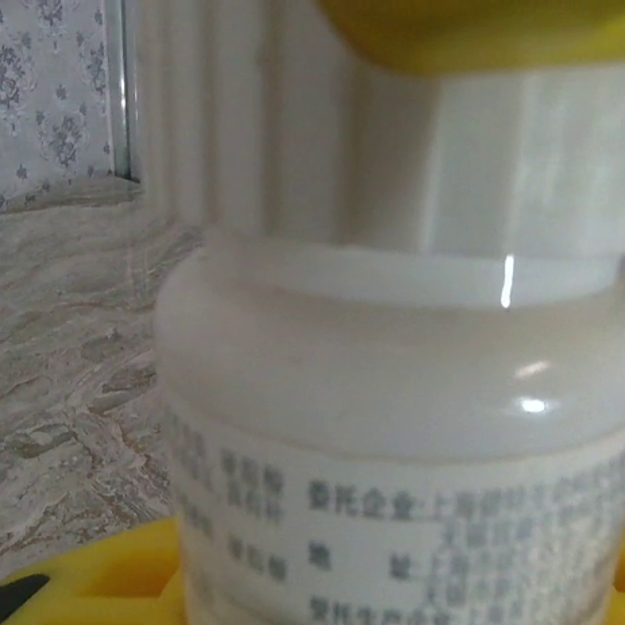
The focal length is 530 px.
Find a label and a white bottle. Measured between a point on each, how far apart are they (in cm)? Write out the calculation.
Label: at (315, 550), depth ≈ 4.6 cm
White bottle: at (412, 351), depth ≈ 4.4 cm
Offset across the image ≈ 1.9 cm
Depth offset = 4.6 - 4.4 = 0.2 cm
Total distance = √(offset across the image² + depth offset²) = √(1.9² + 0.2²) = 1.9 cm
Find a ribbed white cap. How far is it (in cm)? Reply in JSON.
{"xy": [282, 138], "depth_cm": 4.3}
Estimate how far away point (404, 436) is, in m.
0.04
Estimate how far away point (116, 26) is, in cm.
53.4
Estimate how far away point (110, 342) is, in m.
0.34
